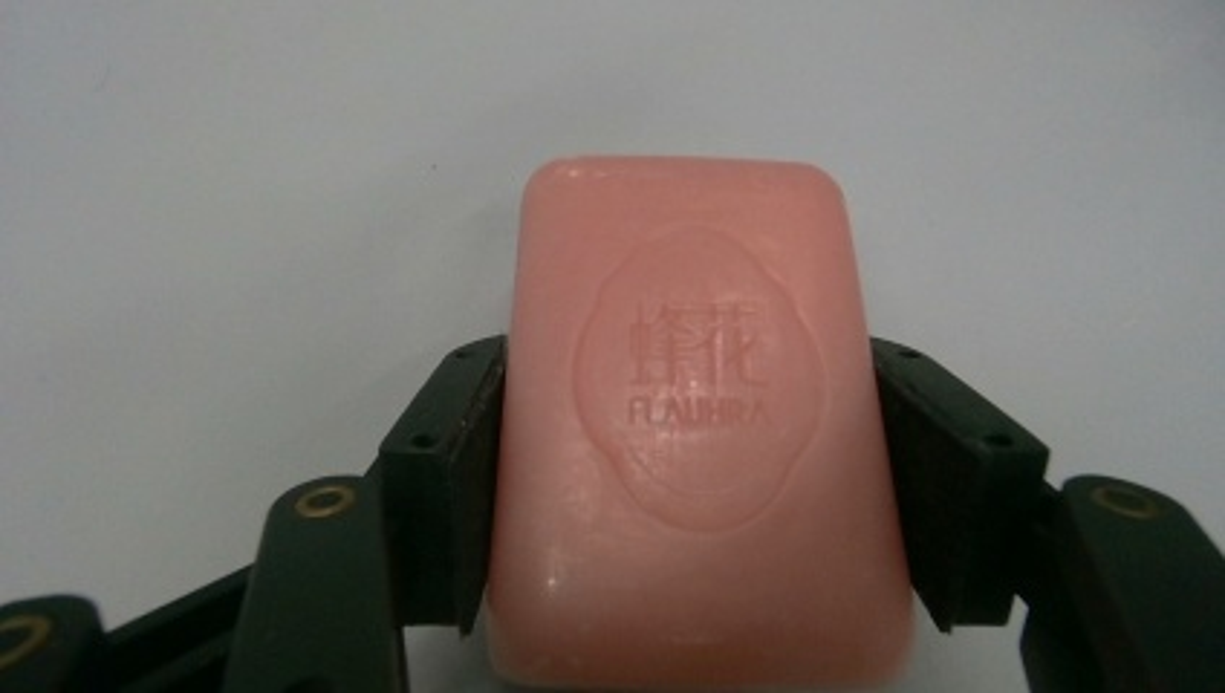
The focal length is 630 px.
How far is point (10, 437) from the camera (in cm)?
10.7
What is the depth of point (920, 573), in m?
0.074
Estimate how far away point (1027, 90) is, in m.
0.144
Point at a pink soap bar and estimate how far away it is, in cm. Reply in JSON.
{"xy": [700, 567], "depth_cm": 6.7}
